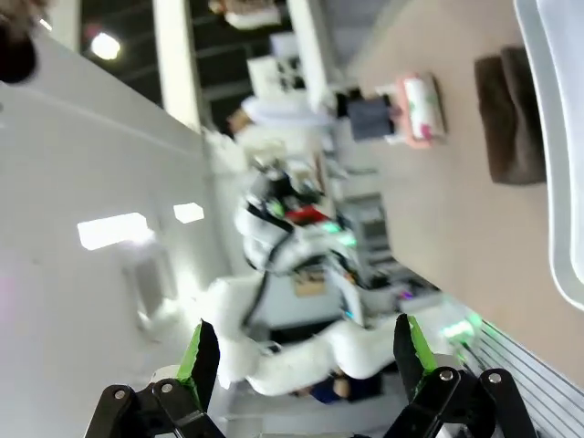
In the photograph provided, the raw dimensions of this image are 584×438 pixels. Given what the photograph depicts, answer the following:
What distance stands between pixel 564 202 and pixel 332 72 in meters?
1.627

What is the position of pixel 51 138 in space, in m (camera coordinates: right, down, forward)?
(-1.632, -0.592, 1.791)

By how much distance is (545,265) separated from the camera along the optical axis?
0.336 m

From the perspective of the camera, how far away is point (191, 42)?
222.71 inches

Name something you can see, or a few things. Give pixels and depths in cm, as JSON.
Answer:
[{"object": "cloth", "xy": [506, 114], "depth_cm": 33.4}]

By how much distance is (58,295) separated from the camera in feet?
5.477

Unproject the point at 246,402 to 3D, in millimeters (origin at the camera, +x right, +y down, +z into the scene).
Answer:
(-614, 2390, 4043)

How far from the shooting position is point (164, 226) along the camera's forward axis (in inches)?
143.65

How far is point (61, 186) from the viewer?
6.168ft

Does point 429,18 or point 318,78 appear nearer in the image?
point 429,18

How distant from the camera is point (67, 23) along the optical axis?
4.145 meters

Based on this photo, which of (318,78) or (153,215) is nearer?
(318,78)

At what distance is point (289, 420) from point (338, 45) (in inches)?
181.76

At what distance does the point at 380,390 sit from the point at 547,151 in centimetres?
297.2

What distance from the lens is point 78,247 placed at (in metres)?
1.976

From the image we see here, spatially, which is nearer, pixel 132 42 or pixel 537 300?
pixel 537 300

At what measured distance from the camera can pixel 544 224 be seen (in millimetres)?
330

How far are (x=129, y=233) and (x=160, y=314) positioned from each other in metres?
0.858
